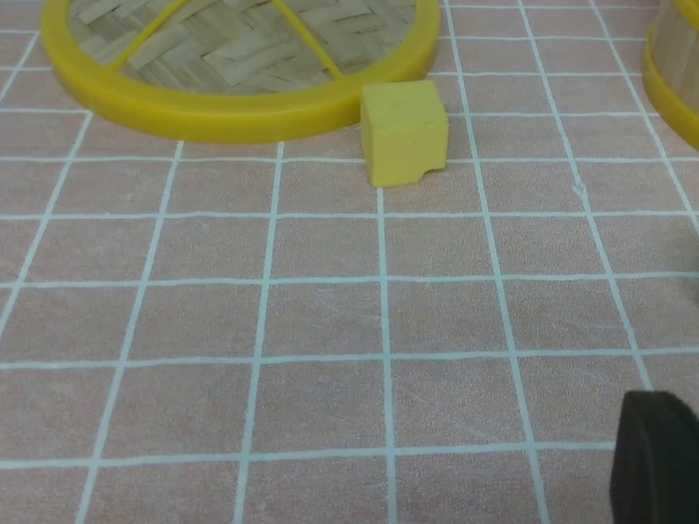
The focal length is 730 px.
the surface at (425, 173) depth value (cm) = 37.0
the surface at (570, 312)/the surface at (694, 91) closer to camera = surface at (570, 312)
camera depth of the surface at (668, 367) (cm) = 28.5
